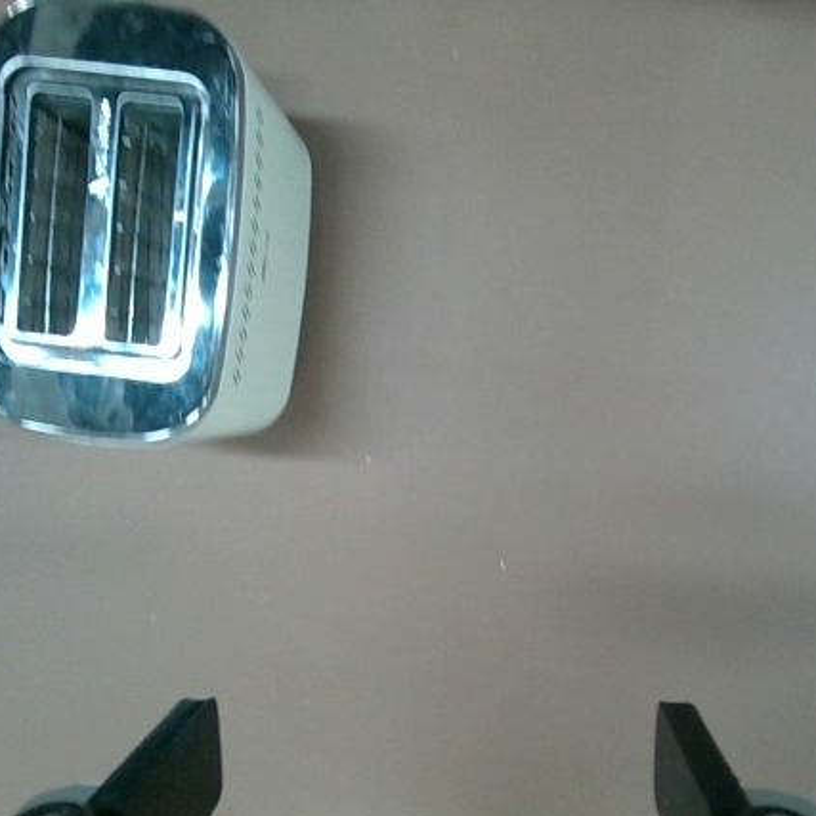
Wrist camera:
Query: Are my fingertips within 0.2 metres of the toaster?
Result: no
